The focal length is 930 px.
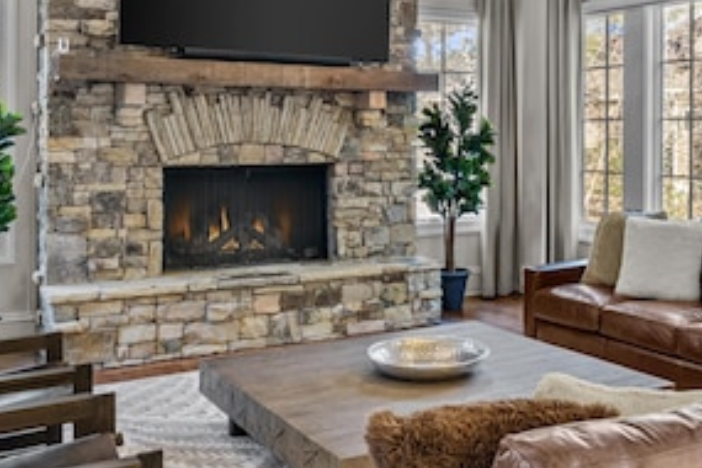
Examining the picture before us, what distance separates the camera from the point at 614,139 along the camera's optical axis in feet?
22.2

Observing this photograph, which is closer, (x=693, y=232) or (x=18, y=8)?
(x=693, y=232)

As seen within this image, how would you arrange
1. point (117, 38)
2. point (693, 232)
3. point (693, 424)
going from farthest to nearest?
point (117, 38)
point (693, 232)
point (693, 424)

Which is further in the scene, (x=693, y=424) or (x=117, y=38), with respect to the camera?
(x=117, y=38)

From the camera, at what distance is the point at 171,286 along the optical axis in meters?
5.83

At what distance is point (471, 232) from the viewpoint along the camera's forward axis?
761cm

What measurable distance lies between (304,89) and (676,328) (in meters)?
3.06

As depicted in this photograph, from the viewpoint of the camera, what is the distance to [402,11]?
660cm

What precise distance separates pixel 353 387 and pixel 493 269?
13.4ft

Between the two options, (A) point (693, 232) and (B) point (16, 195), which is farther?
(B) point (16, 195)

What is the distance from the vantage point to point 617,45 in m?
6.68

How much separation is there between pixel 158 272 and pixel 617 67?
3.51m

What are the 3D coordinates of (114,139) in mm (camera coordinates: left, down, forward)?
(1412, -594, 5943)

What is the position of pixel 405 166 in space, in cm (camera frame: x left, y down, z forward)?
(-40, -49, 674)

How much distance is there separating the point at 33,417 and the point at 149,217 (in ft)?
9.69

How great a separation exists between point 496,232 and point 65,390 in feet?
14.3

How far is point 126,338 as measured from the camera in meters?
5.74

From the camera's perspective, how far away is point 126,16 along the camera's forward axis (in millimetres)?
5790

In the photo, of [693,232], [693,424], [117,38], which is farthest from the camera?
[117,38]

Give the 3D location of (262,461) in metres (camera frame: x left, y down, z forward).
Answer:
(0.34, 0.91, 4.02)

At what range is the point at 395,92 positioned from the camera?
6633mm

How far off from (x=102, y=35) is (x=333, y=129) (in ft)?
5.23

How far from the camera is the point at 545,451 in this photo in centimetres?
157
